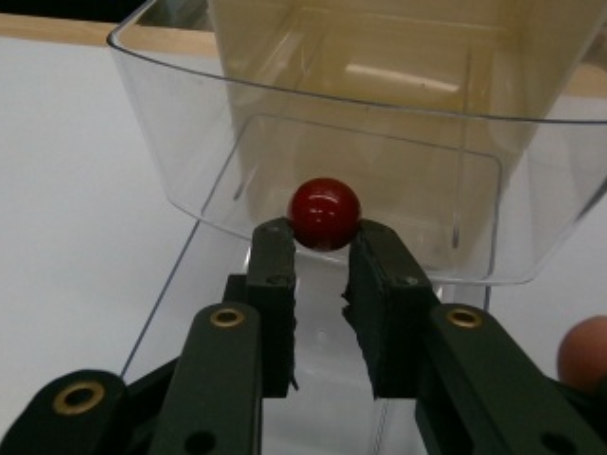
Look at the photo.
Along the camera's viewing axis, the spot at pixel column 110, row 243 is 266 mm out.
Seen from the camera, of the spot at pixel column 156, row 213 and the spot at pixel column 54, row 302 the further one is the spot at pixel column 156, row 213.
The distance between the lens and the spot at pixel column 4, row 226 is 277 mm.
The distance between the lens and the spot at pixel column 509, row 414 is 52 mm.
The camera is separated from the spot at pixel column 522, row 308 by 232 mm.
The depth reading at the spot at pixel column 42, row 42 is 438 mm.
